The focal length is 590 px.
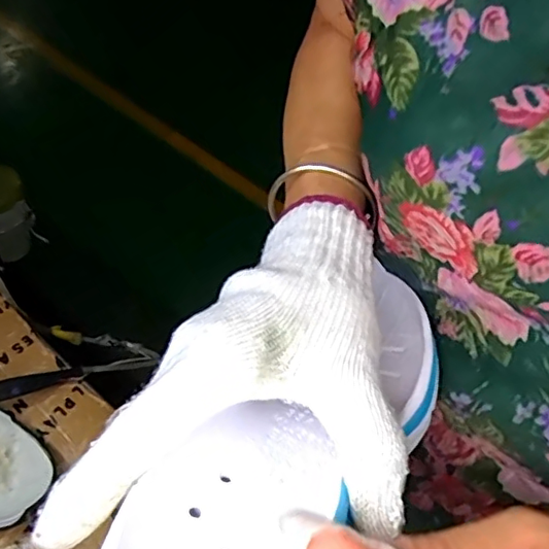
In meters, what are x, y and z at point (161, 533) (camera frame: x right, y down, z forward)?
(-0.042, 0.095, 0.213)

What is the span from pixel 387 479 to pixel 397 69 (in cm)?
14.5

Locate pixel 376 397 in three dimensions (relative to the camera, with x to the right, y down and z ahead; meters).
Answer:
(0.038, 0.046, 0.228)

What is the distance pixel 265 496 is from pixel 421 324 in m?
0.12

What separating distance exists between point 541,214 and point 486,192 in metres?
0.02

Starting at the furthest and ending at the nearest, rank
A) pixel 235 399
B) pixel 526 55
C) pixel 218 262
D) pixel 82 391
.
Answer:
pixel 218 262
pixel 82 391
pixel 235 399
pixel 526 55

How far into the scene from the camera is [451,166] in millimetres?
208

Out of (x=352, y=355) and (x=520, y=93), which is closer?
(x=520, y=93)

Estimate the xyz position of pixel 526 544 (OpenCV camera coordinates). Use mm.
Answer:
(76, 82, 189)

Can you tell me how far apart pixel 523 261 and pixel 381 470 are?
3.43 inches

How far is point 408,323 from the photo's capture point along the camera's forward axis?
0.31 metres

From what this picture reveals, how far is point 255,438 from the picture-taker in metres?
0.25

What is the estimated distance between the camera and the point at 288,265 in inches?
10.21

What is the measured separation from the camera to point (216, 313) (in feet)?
0.78

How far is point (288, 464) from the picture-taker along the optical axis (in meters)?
0.24

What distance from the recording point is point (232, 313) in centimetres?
23.3

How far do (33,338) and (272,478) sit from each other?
46.1 cm

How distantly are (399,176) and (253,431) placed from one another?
4.73 inches

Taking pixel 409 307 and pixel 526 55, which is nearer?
pixel 526 55

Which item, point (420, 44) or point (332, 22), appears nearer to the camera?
point (420, 44)

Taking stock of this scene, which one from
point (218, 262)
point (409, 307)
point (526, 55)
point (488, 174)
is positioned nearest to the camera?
point (526, 55)

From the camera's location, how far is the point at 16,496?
0.49 meters

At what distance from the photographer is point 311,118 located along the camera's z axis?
1.146 feet
